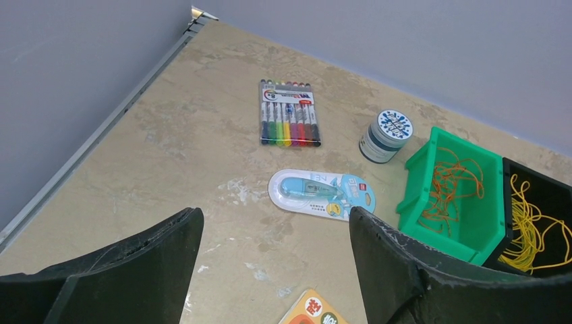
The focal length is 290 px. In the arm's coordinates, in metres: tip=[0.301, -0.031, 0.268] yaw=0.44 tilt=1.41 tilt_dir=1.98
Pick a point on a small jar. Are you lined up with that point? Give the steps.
Small jar: at (388, 134)
Where the gripper would land if lowered straight down: (244, 294)
Gap right in the picture: about 0.196 m
Gap up in the picture: about 0.219 m
Picture right, in the arm's axes = (cos(yaw), sin(yaw)) = (cos(0.44), sin(0.44)) = (0.905, 0.426)
Picture up, in the arm's axes = (-sin(yaw), cos(yaw)) = (-0.426, 0.905)
Move = gap right * picture right + gap up * picture up = 0.196 * (0.905, 0.426) + 0.219 * (-0.426, 0.905) = (0.084, 0.282) m
New position = tip + move = (0.301, -0.031) + (0.084, 0.282) = (0.385, 0.251) m
Distance to move = sqrt(0.084^2 + 0.282^2) = 0.294 m
Lined up (within 0.02 m)? 0.294 >= 0.02, so no
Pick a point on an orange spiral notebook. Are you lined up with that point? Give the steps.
Orange spiral notebook: at (310, 310)
Where the gripper would land if lowered straight down: (244, 294)
Gap right in the picture: about 0.082 m
Gap up in the picture: about -0.018 m
Picture right, in the arm's axes = (cos(yaw), sin(yaw)) = (cos(0.44), sin(0.44)) = (0.905, 0.426)
Picture up, in the arm's axes = (-sin(yaw), cos(yaw)) = (-0.426, 0.905)
Move = gap right * picture right + gap up * picture up = 0.082 * (0.905, 0.426) + (-0.018) * (-0.426, 0.905) = (0.082, 0.019) m
New position = tip + move = (0.301, -0.031) + (0.082, 0.019) = (0.383, -0.012) m
Distance to move = sqrt(0.082^2 + 0.019^2) = 0.084 m
Lined up (within 0.02 m)? 0.084 >= 0.02, so no
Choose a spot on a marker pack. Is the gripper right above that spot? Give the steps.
Marker pack: at (289, 118)
Where the gripper would land if lowered straight down: (244, 294)
Gap right in the picture: about 0.052 m
Gap up in the picture: about 0.278 m
Picture right, in the arm's axes = (cos(yaw), sin(yaw)) = (cos(0.44), sin(0.44)) = (0.905, 0.426)
Picture up, in the arm's axes = (-sin(yaw), cos(yaw)) = (-0.426, 0.905)
Move = gap right * picture right + gap up * picture up = 0.052 * (0.905, 0.426) + 0.278 * (-0.426, 0.905) = (-0.071, 0.274) m
New position = tip + move = (0.301, -0.031) + (-0.071, 0.274) = (0.230, 0.243) m
Distance to move = sqrt((-0.071)^2 + 0.274^2) = 0.283 m
Lined up (within 0.02 m)? 0.283 >= 0.02, so no
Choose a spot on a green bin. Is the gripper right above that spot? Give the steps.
Green bin: at (479, 229)
Where the gripper would land if lowered straight down: (244, 294)
Gap right in the picture: about 0.327 m
Gap up in the picture: about 0.087 m
Picture right, in the arm's axes = (cos(yaw), sin(yaw)) = (cos(0.44), sin(0.44)) = (0.905, 0.426)
Picture up, in the arm's axes = (-sin(yaw), cos(yaw)) = (-0.426, 0.905)
Move = gap right * picture right + gap up * picture up = 0.327 * (0.905, 0.426) + 0.087 * (-0.426, 0.905) = (0.259, 0.218) m
New position = tip + move = (0.301, -0.031) + (0.259, 0.218) = (0.560, 0.187) m
Distance to move = sqrt(0.259^2 + 0.218^2) = 0.339 m
Lined up (within 0.02 m)? 0.339 >= 0.02, so no
